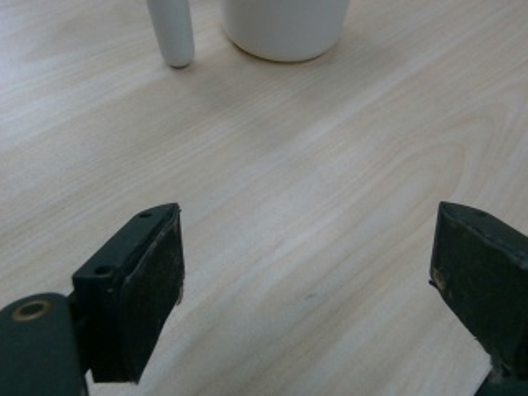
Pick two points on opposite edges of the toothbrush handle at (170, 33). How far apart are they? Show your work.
Actual size ≈ 1.7 cm
Endpoints: (156, 35), (192, 31)
Size in the image = √((192 - 156)² + (35 - 31)²) = 36 px
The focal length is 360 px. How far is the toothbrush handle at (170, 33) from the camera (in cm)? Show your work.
Depth = focal length × actual size / size in the image = 360 × 1.7 / 36 = 17.0 cm
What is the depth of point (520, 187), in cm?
16.6
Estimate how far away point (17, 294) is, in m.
0.122
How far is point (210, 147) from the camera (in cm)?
16.3
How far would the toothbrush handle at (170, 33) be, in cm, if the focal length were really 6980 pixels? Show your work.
Depth = focal length × actual size / size in the image = 6980 × 1.7 / 36 = 329.6 cm
